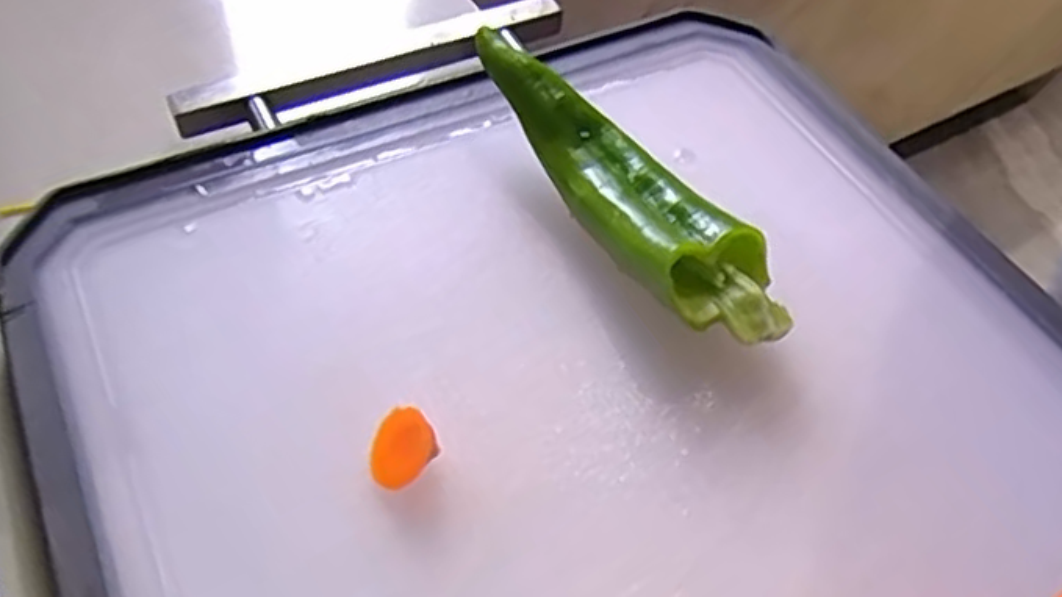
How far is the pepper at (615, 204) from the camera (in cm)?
27.0
